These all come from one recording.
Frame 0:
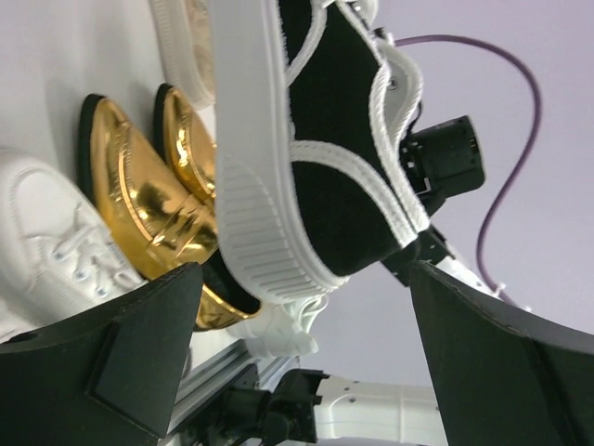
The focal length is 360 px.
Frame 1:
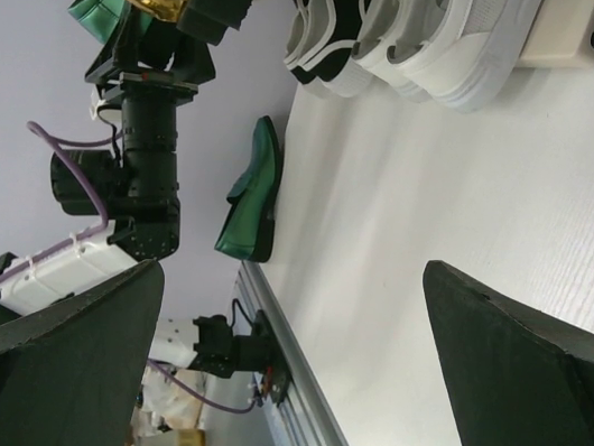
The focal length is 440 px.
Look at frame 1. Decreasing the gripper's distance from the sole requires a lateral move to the right.
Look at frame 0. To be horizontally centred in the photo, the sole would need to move right.
